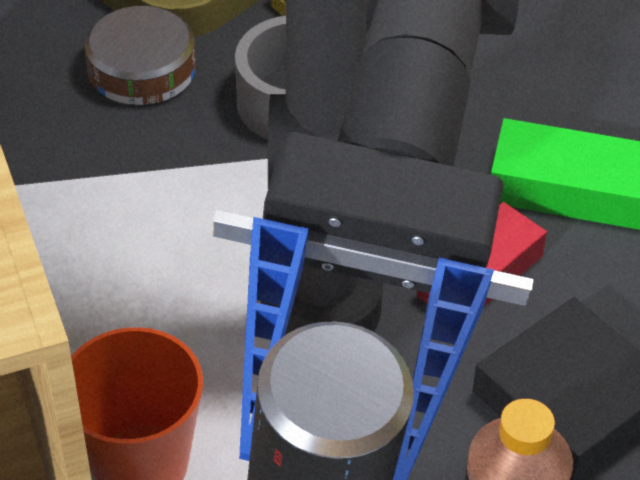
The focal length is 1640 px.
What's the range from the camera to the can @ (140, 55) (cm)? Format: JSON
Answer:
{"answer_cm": 126.1}
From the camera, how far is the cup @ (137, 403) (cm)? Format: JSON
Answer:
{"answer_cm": 105.8}
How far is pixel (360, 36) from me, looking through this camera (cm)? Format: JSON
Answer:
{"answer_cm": 96.6}
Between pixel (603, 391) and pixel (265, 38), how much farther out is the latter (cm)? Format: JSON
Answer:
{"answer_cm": 20.8}
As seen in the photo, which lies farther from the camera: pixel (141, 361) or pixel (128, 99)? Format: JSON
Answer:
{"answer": "pixel (128, 99)"}
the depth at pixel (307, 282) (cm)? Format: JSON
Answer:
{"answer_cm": 108.3}
